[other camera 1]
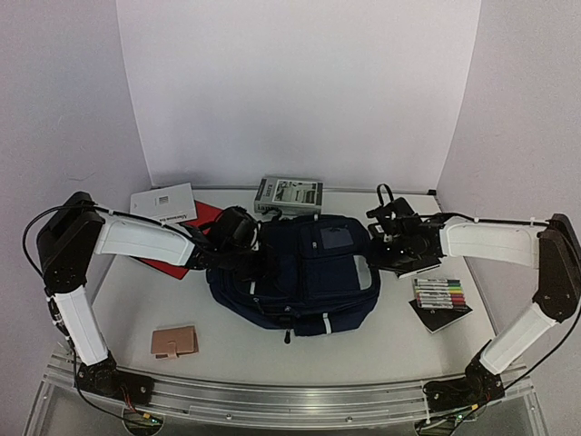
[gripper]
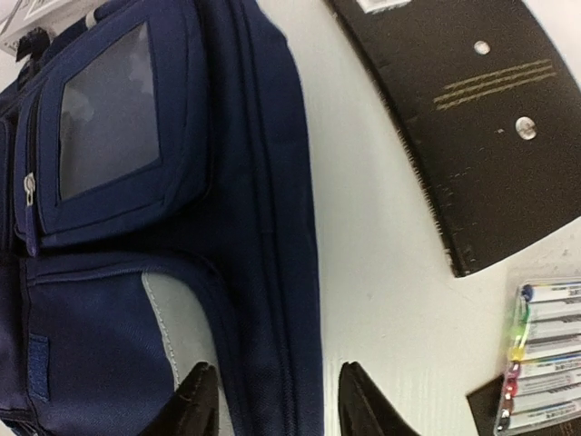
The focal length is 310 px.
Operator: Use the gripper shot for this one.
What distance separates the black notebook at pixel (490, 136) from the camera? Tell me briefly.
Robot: 5.9 inches or so.
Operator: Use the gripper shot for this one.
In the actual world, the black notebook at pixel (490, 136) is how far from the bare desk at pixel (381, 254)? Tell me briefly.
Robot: It comes to 3.8 inches.
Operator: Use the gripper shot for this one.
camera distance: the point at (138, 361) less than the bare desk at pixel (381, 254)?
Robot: Yes
